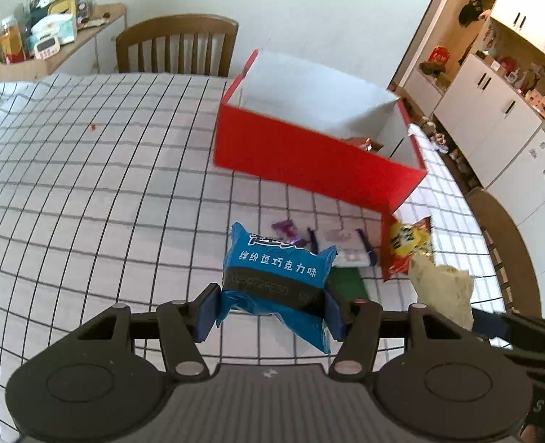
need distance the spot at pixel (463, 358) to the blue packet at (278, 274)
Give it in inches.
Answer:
About 3.7 inches.
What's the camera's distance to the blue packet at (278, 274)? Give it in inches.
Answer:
About 5.2 inches.
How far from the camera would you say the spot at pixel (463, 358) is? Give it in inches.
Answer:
About 2.1 inches.
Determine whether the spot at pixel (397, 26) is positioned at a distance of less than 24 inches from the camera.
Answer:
No.
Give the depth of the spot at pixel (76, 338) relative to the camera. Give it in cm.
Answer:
About 6.2 centimetres.
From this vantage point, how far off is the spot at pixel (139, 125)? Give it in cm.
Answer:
About 38.3 centimetres.
